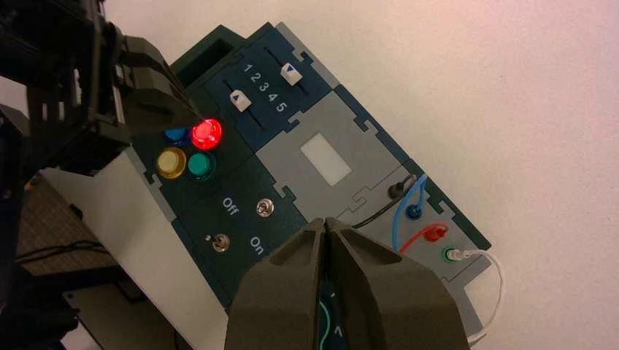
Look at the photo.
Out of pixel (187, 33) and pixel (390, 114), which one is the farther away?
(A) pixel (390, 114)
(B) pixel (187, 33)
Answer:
(B)
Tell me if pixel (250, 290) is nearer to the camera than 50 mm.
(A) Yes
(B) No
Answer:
(B)
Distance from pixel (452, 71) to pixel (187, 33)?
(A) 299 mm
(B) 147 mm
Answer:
(A)
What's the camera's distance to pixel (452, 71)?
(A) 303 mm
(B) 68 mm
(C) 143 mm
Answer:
(A)
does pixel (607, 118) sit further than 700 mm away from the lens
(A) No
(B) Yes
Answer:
(A)
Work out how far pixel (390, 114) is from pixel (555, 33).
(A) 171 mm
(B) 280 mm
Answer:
(A)
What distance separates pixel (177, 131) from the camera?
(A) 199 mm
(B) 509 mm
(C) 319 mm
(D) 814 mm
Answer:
(C)
